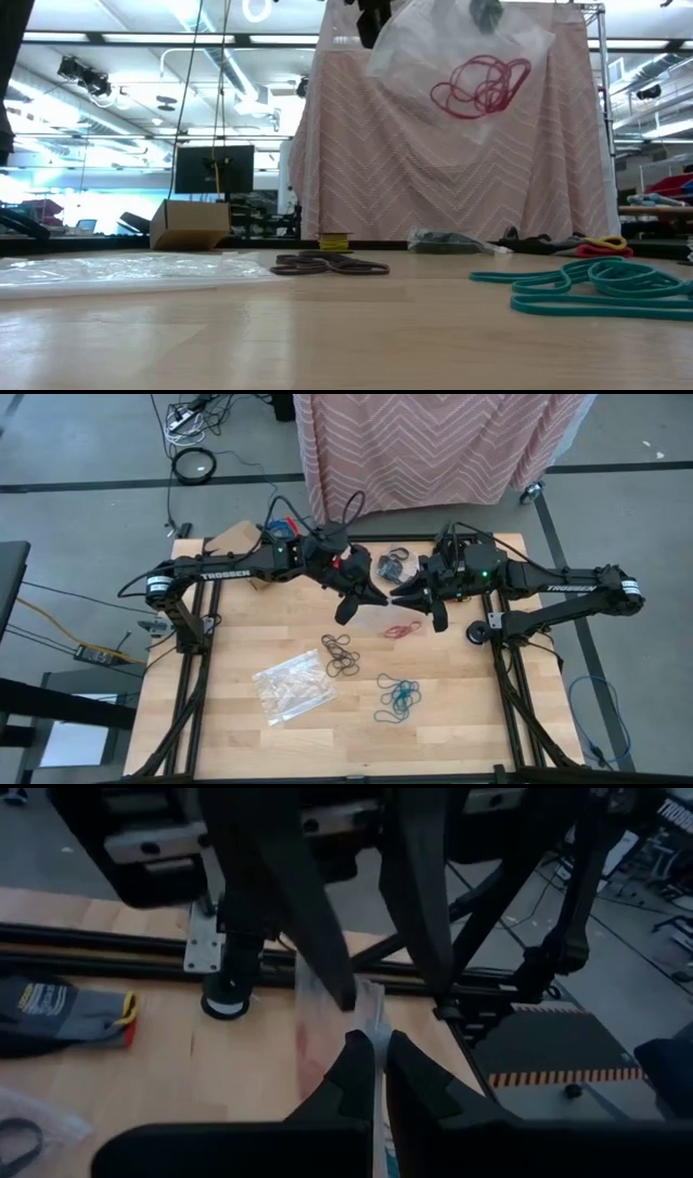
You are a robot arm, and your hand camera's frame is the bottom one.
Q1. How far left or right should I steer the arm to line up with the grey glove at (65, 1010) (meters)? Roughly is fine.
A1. About 0.34 m to the left, I think.

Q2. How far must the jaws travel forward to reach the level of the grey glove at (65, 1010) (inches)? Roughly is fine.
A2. Around 11 in to go.

